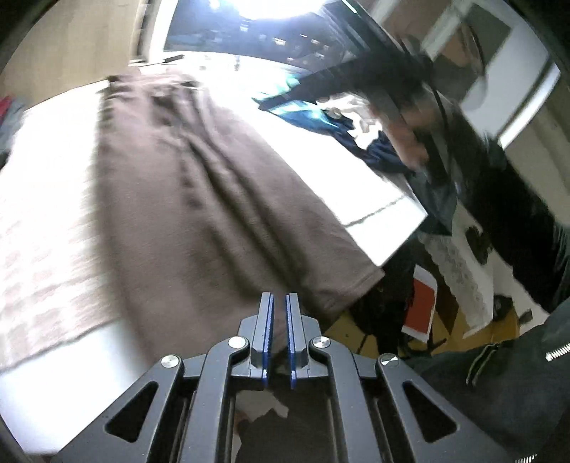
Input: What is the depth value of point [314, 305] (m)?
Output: Point [314, 305] sits about 0.159 m away.
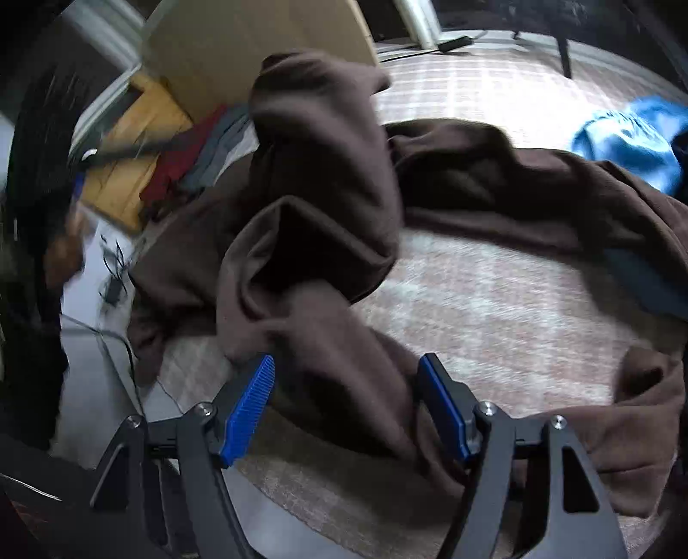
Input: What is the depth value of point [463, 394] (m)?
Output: Point [463, 394] sits about 0.080 m away.
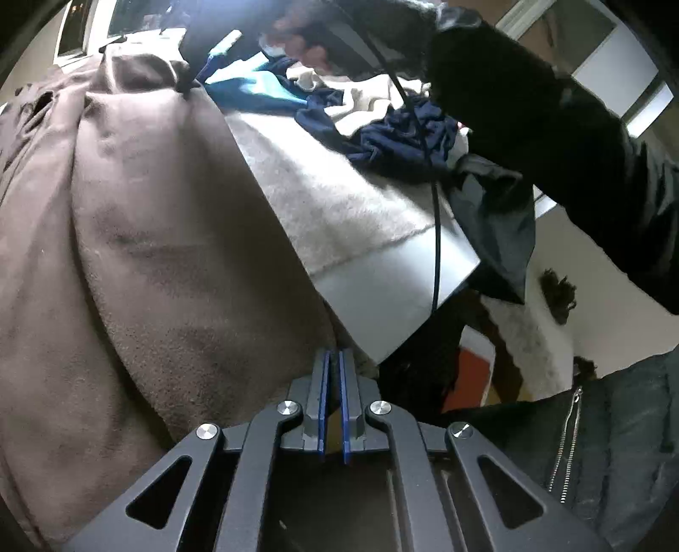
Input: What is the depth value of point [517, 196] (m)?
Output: Point [517, 196] sits about 0.324 m away.
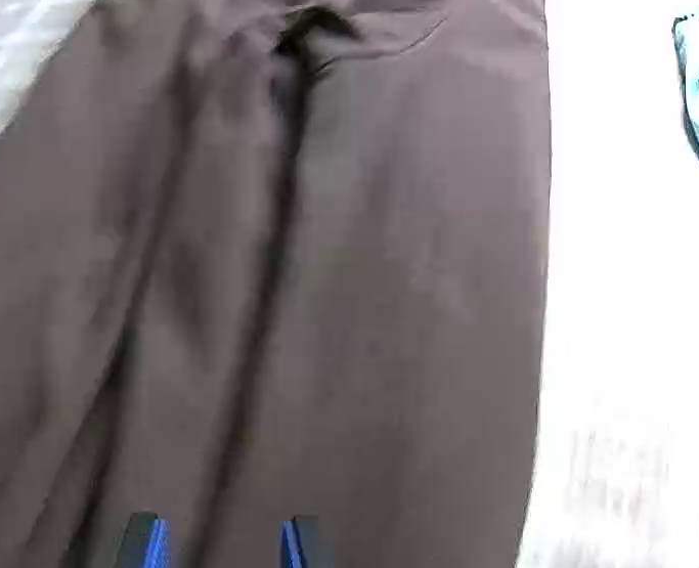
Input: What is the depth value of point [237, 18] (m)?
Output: Point [237, 18] sits about 0.284 m away.
